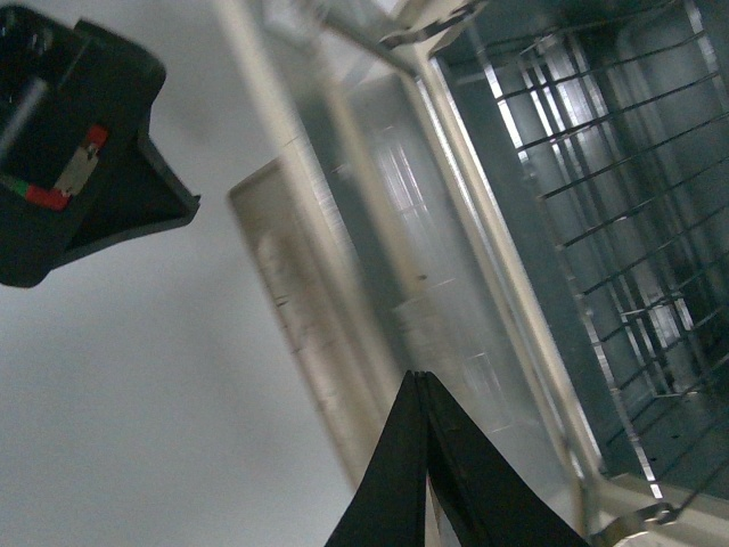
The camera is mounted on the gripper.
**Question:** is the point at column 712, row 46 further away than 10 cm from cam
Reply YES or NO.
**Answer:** YES.

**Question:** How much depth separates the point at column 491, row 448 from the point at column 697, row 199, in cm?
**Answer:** Around 20 cm.

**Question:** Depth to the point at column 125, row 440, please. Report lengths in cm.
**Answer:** Around 26 cm.

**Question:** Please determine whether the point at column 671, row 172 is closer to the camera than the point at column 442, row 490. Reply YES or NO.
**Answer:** NO.

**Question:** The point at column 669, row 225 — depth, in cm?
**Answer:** Around 28 cm.

